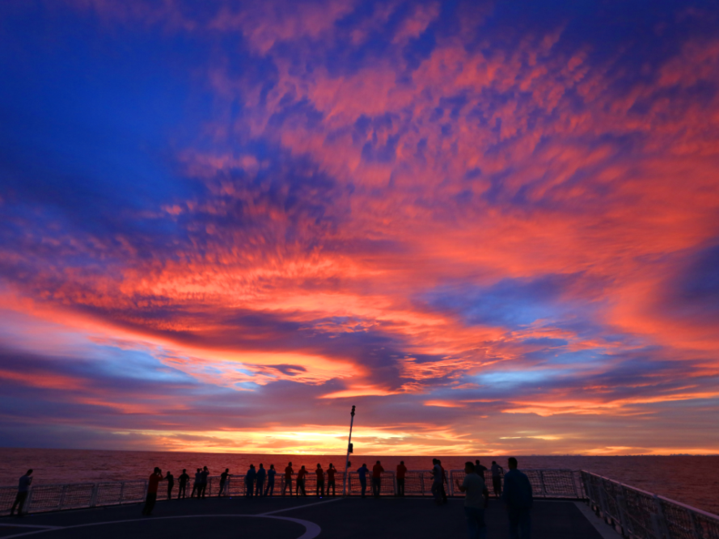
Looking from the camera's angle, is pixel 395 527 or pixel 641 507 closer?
pixel 641 507

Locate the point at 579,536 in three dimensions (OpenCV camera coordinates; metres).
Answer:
(6.36, 7.77, 12.55)

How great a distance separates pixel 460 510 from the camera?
63.9 feet

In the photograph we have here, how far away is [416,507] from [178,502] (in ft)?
45.7

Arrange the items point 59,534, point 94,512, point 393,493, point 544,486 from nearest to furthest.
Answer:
point 59,534 < point 94,512 < point 544,486 < point 393,493

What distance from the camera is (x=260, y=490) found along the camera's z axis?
2845 centimetres

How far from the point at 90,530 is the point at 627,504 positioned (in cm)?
1681

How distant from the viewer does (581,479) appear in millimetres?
21886

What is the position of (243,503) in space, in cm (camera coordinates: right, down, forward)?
(-654, 1331, 2478)

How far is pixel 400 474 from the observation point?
25.3 m

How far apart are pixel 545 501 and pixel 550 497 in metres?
1.73

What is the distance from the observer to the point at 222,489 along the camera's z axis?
28.8 m

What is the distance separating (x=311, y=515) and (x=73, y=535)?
8563mm

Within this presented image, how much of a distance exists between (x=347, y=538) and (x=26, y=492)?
16041mm

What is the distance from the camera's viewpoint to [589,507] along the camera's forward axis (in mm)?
19518

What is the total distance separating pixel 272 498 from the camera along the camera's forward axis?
28.0 m

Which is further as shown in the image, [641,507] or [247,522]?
[247,522]

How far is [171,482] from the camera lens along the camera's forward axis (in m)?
24.3

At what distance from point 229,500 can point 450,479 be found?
44.1 feet

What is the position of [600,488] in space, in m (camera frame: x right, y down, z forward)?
(8.76, 8.02, 15.80)

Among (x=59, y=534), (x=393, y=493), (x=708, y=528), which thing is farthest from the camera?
(x=393, y=493)

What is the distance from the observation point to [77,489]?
25.6 m

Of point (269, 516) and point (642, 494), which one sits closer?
point (642, 494)
